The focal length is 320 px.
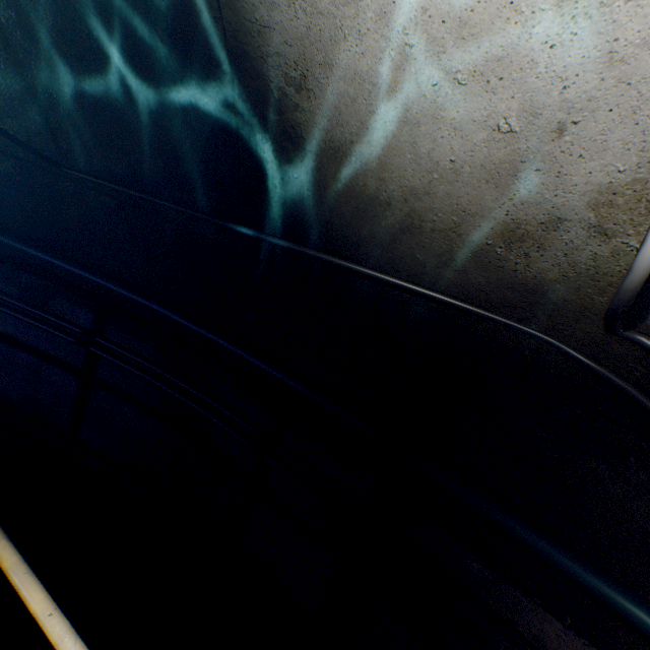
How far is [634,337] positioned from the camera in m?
1.16

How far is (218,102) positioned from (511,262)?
173 centimetres

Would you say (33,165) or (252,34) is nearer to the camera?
(252,34)

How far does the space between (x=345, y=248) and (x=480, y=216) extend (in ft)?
2.26

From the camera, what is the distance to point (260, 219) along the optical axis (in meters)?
2.04

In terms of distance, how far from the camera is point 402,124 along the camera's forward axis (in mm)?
1355

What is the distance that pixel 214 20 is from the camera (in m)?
1.54

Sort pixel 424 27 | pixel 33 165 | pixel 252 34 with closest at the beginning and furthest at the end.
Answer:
pixel 424 27, pixel 252 34, pixel 33 165

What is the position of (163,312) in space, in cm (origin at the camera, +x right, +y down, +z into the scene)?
(-117, -9, 236)

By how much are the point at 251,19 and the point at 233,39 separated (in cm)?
15

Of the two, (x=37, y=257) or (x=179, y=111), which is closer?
(x=179, y=111)

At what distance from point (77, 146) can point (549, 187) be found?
9.46 ft

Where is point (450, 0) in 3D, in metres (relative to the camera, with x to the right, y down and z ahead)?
(0.40, -1.04, 1.04)

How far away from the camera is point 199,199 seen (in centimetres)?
217

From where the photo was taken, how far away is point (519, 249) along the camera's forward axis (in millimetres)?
1333

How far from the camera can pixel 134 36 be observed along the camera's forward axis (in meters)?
1.74

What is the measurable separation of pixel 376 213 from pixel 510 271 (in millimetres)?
670

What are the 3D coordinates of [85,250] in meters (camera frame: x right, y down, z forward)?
(-1.87, -0.58, 2.54)

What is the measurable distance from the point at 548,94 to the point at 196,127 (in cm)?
178

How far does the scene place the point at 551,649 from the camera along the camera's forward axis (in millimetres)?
1432

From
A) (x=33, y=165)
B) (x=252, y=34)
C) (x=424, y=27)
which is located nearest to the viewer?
(x=424, y=27)

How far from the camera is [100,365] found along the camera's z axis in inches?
106

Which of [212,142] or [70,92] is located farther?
[70,92]
